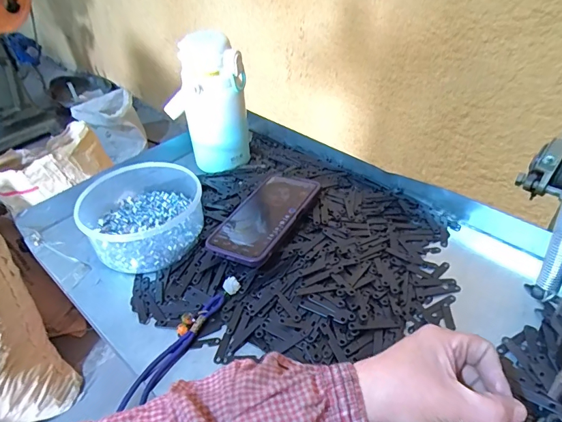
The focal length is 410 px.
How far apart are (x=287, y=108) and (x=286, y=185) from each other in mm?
1293

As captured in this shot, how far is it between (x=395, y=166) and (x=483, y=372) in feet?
4.215

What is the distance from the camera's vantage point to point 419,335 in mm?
307

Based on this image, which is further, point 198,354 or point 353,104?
point 353,104

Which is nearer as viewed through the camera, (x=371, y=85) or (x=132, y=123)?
(x=371, y=85)

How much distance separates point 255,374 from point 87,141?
116.3 centimetres

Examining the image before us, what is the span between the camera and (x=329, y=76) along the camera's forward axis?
1.534 m

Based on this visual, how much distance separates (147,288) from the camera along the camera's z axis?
0.473 metres

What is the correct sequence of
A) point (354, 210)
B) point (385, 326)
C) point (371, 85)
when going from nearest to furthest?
point (385, 326) → point (354, 210) → point (371, 85)

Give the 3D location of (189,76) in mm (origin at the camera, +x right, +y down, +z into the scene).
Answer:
(-125, -183, 555)

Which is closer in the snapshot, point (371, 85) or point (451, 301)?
point (451, 301)

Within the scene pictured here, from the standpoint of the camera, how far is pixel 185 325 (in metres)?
0.419

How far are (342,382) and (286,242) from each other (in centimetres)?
21.6

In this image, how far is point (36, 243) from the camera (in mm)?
542

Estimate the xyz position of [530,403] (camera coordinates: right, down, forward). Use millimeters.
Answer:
(214, 165, 349)

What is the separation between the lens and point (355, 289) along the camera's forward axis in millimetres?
426

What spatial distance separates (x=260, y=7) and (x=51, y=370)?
1492 millimetres

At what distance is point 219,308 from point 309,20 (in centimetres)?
132.3

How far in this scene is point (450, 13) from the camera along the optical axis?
3.649ft

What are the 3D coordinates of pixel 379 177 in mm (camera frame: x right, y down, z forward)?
(143, -49, 589)

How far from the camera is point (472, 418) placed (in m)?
0.267

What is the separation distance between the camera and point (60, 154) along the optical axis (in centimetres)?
112.7

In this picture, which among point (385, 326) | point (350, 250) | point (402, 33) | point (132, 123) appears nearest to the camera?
point (385, 326)
